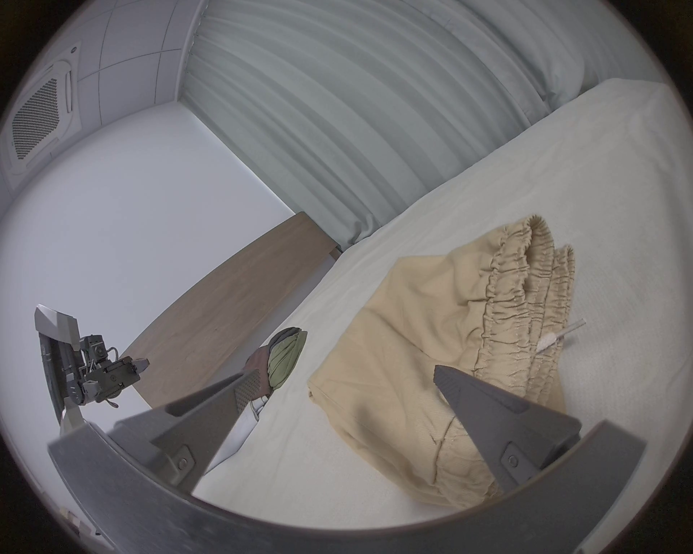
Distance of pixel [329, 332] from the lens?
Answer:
Around 41.7 cm.
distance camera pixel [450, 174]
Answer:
Around 77.4 cm.
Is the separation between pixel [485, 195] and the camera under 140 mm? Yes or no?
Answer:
No.
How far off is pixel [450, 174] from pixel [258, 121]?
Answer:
Around 131.1 cm.
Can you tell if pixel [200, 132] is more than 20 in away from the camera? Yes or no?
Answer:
Yes.
